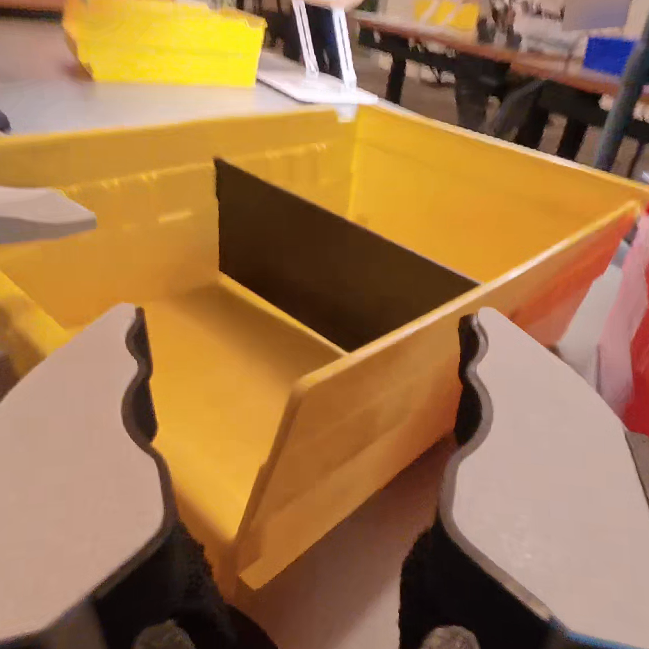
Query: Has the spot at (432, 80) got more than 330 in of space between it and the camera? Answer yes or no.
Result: no
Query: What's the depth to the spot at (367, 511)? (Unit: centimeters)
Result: 23.1 cm
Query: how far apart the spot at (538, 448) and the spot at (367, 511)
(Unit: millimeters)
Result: 157 mm
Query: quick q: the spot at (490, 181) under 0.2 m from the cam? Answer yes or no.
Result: no
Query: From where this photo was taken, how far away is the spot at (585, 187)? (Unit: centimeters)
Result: 32.9 cm
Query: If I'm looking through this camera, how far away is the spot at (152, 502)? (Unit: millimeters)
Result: 75 mm
